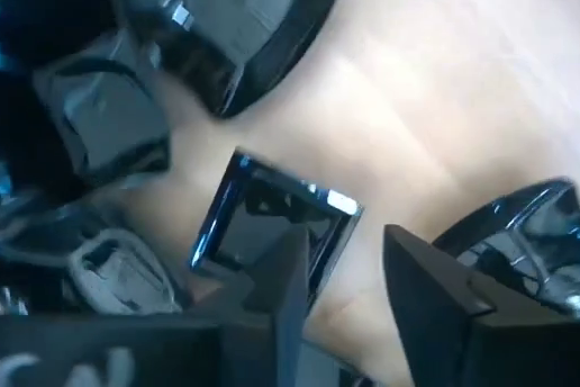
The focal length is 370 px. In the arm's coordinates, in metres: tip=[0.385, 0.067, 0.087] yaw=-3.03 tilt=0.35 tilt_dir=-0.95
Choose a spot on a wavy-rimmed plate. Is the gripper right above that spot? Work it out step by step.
Wavy-rimmed plate: pixel (535, 252)
Going straight down, the gripper lands at: (359, 216)
Gap right in the image ≈ 0.067 m
Gap up in the image ≈ -0.009 m
Image right, in the arm's axes = (cos(yaw), sin(yaw)) = (cos(-3.03), sin(-3.03)) = (-0.994, -0.111)
Image up, in the arm's axes = (-sin(yaw), cos(yaw)) = (0.111, -0.994)
Move = gap right · image right + gap up · image up = 0.067 · (-0.994, -0.111) + (-0.009) · (0.111, -0.994) = (-0.068, 0.002) m
Goal = tip + move = (0.385, 0.067) + (-0.068, 0.002) = (0.317, 0.069) m
Length of the move = √((-0.068)² + 0.002²) = 0.068 m
Lined up (within 0.02 m)? 0.068 ≥ 0.02, so no
